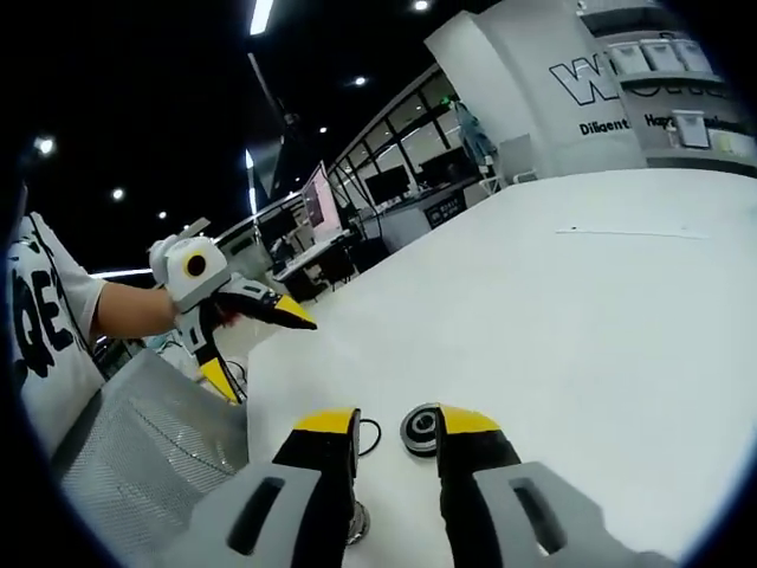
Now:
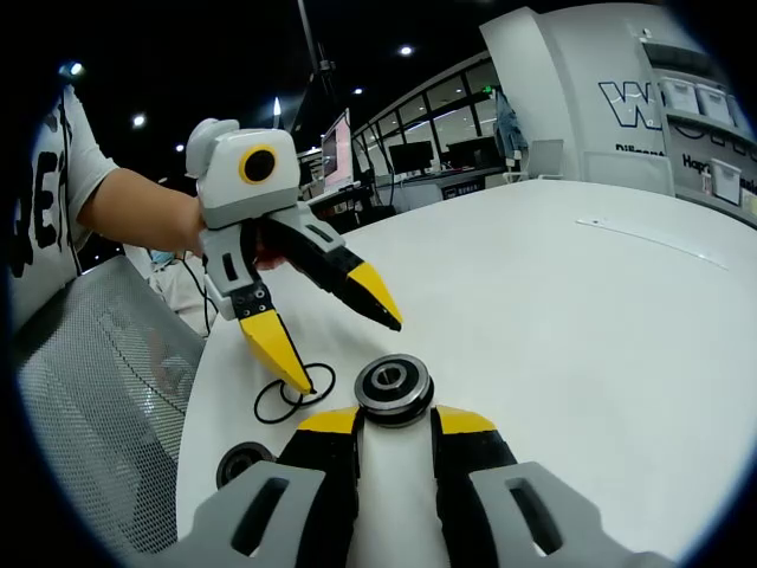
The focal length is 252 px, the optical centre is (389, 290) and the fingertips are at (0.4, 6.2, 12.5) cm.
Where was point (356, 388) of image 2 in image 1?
[402, 435]
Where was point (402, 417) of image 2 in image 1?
[435, 451]
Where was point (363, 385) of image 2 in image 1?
[407, 432]
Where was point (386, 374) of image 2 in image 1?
[422, 421]
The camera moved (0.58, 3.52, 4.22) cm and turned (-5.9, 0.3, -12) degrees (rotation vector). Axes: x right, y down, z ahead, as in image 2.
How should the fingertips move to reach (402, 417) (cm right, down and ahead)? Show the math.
Match in image 1: (435, 451)
Lens distortion: too large to triangulate
Depth by eye: about 11.5 cm
Right of the camera: about 0.6 cm
Down from the camera: about 6.4 cm
From the fingertips = (right, down, depth) - fingertips = (0.6, 6.4, 11.5) - (0.4, 6.2, 12.5) = (0.2, 0.2, -1.0) cm
Is that point where the fingertips would close? yes
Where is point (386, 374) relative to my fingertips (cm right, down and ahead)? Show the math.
Match in image 1: (422, 421)
Lens distortion: too large to triangulate
Depth by eye: about 13.4 cm
Right of the camera = (x - centre x) * depth / focal length = (386 - 389) * 13.4 / 252 = -0.2 cm
Down from the camera = (y - centre y) * depth / focal length = (374 - 290) * 13.4 / 252 = 4.5 cm
From the fingertips = (right, down, depth) - fingertips = (-0.2, 4.5, 13.4) - (0.4, 6.2, 12.5) = (-0.6, -1.7, 0.9) cm
Is that point where the fingertips would close? maybe
